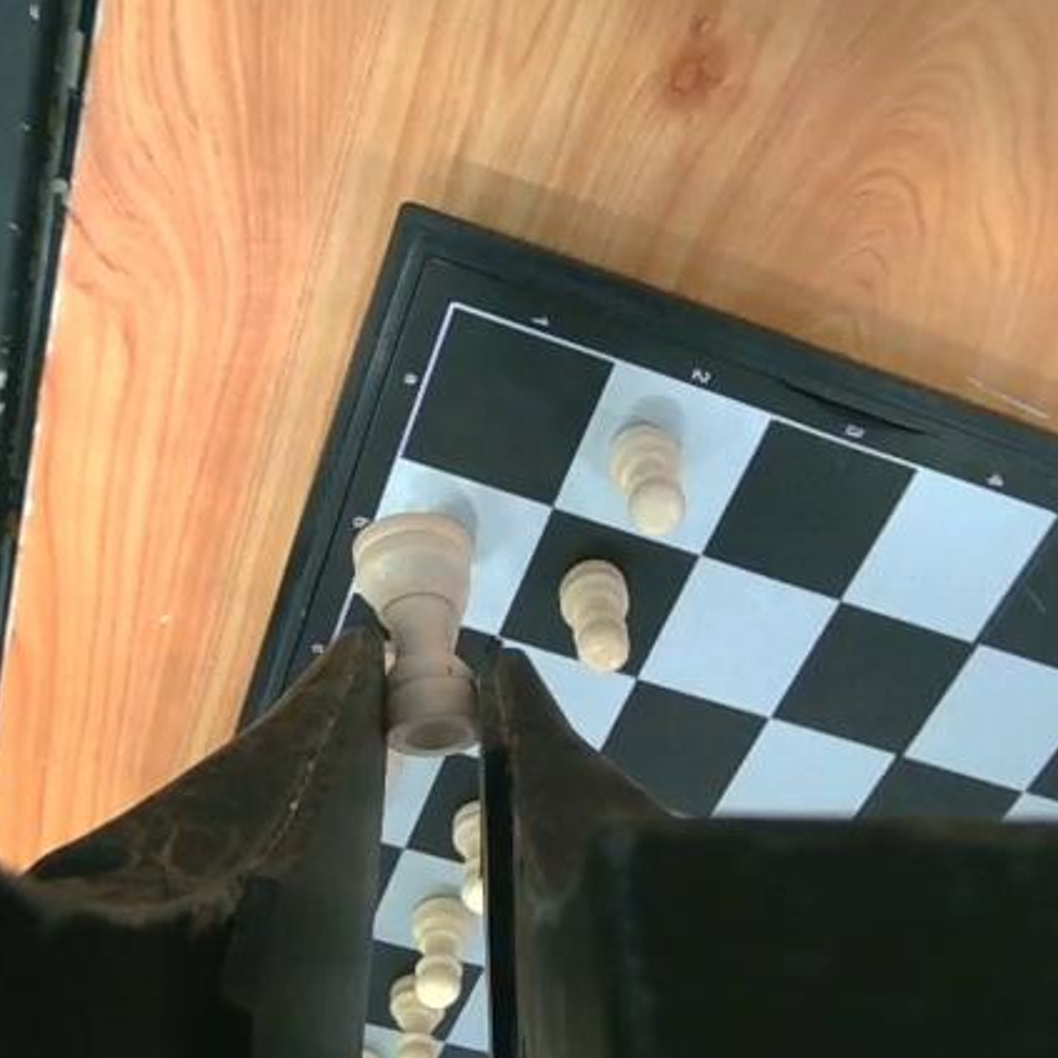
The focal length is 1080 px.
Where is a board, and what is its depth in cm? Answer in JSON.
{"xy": [966, 624], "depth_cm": 24.9}
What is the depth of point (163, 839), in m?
0.08
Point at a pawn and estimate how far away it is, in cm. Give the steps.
Location: (591, 586)
Opposite edges: (594, 561), (594, 669)
Apparent size = 669 − 561 = 108 px
Real size ≈ 2.4 cm
Distance from the camera = focal length × real size ÷ apparent size = 1080 × 2.4 ÷ 108 = 24.0 cm
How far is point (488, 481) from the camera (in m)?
0.23
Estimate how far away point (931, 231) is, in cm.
22.8
